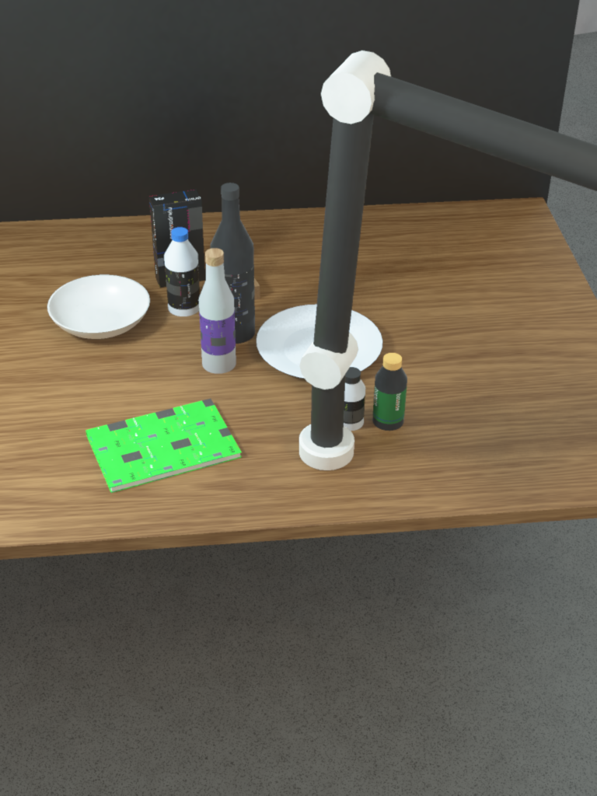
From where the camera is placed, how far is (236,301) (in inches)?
82.30

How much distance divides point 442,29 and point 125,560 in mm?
1363

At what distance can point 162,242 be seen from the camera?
222.6cm

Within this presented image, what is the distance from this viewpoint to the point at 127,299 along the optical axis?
2.228 meters

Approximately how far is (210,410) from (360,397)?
0.257 metres

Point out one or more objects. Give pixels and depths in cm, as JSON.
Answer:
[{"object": "box", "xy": [171, 218], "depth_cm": 220.1}, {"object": "book", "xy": [162, 445], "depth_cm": 191.6}]

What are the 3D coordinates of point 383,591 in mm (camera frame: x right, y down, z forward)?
(193, 437, 2671)

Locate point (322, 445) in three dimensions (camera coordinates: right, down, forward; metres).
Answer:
(0.039, 0.076, 1.877)

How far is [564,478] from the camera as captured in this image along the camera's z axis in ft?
6.166

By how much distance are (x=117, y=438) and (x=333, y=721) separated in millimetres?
841

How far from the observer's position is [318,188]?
2.502 meters

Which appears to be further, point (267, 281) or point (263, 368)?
point (267, 281)

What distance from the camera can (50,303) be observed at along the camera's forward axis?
2171 mm

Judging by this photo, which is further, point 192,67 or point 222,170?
point 222,170

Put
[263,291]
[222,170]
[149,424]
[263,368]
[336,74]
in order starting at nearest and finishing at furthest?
[336,74]
[149,424]
[263,368]
[263,291]
[222,170]

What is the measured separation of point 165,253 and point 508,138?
955 mm

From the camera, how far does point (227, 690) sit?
2.456 m

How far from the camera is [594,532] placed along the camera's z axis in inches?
110.97
